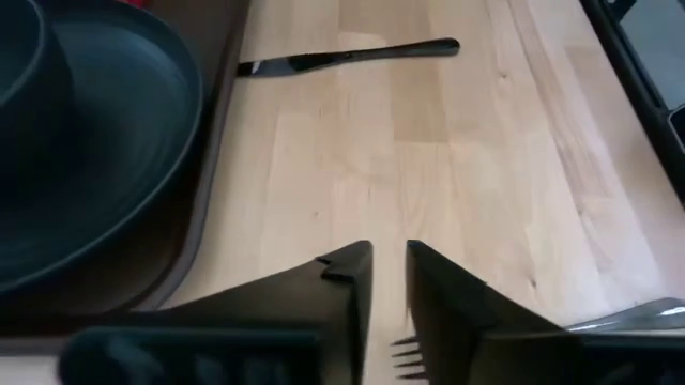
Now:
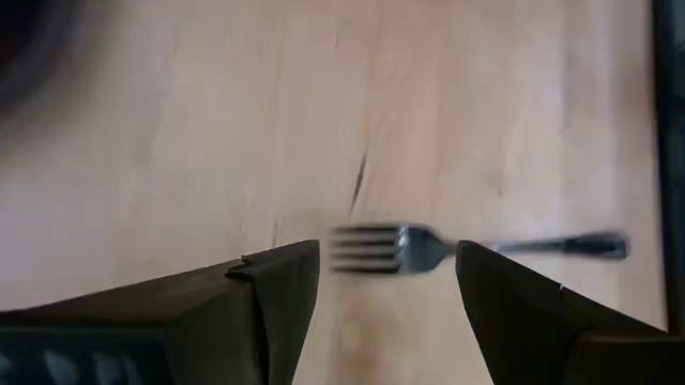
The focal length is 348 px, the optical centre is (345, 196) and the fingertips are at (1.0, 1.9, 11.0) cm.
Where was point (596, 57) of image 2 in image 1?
[592, 145]
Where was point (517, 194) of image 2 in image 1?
[552, 280]
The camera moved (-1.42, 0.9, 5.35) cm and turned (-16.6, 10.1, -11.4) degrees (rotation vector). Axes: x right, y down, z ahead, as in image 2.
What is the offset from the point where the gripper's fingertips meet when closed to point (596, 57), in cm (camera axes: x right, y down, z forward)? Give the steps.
Match in image 1: (592, 145)
Lens distortion: small
Without the rotation = (592, 145) rotated by (16.6, -10.1, 11.4) degrees = (536, 90)
Disparity in x = 536 - 596 = -60 px
Pixels from centre = 536 - 345 = 191 px
Depth = (focal length * move right - pixels from centre * move ahead) / disparity = (348 * (-1.42) - 191 * 5.35) / (-60) = (-494.16 - 1021.85) / (-60) = -1516.01 / (-60) = 25.3 cm
Right of the camera ≈ 18.5 cm
Down from the camera ≈ -10.2 cm
From the fingertips = (right, down, depth) - fingertips = (18.5, -10.2, 25.3) - (1.0, 1.9, 11.0) = (17.5, -12.1, 14.3) cm
Would the fingertips close on that exact spot? no
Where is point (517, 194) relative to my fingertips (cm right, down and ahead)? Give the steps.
Match in image 1: (552, 280)
Lens distortion: small
Without the rotation = (552, 280) rotated by (16.6, -10.1, 11.4) degrees = (462, 204)
Disparity in x = 462 - 517 = -55 px
Pixels from centre = 462 - 345 = 117 px
Depth = (focal length * move right - pixels from centre * move ahead) / disparity = (348 * (-1.42) - 117 * 5.35) / (-55) = (-494.16 - 625.95) / (-55) = -1120.11 / (-55) = 20.4 cm
Right of the camera = (x - centre x) * depth / focal length = (517 - 345) * 20.4 / 348 = 10.1 cm
Down from the camera = (y - centre y) * depth / focal length = (194 - 196) * 20.4 / 348 = -0.1 cm
From the fingertips = (right, down, depth) - fingertips = (10.1, -0.1, 20.4) - (1.0, 1.9, 11.0) = (9.1, -2.0, 9.4) cm
Would the fingertips close on that exact spot? no
